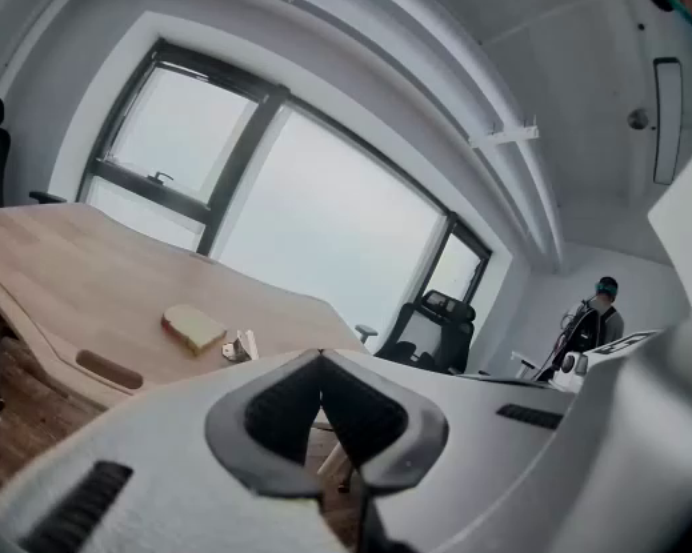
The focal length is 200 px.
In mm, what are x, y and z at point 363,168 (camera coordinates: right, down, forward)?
(143, -786, 1349)

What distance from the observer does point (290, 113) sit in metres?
1.012

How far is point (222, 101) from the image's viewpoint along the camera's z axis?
0.800m

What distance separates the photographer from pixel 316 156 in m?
1.185

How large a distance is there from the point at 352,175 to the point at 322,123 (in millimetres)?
419

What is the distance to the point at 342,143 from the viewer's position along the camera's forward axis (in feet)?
4.003

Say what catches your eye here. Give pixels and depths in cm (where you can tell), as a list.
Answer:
- slice (195,328): 35.7 cm
- person (599,311)

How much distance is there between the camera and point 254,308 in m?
0.626

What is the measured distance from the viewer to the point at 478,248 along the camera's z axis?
2094 mm

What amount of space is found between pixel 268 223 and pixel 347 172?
66.0 centimetres

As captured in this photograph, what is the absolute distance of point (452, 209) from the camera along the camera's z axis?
1.698 metres

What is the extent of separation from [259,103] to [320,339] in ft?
4.311

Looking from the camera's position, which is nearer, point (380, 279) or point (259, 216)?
point (259, 216)

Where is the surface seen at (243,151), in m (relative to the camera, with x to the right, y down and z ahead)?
(-0.567, -0.703, 0.903)

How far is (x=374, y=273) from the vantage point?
66.19 inches

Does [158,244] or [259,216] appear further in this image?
[259,216]

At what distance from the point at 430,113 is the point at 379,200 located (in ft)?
2.320

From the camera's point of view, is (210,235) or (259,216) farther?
(259,216)
